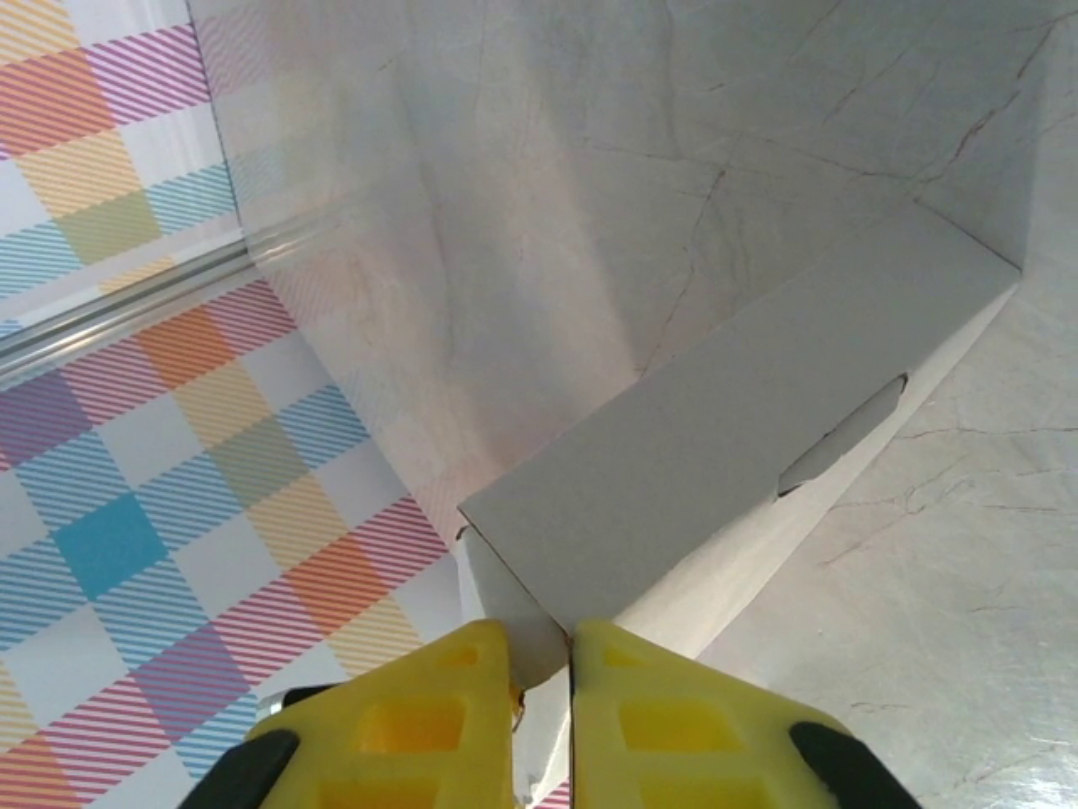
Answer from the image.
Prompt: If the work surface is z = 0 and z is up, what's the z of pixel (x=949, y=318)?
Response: 0.028 m

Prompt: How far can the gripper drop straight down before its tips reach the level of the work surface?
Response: 0.131 m

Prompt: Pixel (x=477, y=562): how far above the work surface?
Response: 0.130 m

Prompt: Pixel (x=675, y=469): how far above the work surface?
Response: 0.097 m

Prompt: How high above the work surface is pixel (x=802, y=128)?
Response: 0.000 m

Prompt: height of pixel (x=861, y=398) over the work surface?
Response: 0.061 m

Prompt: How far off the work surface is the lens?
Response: 0.152 m

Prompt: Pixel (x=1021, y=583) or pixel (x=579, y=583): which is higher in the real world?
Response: pixel (x=579, y=583)

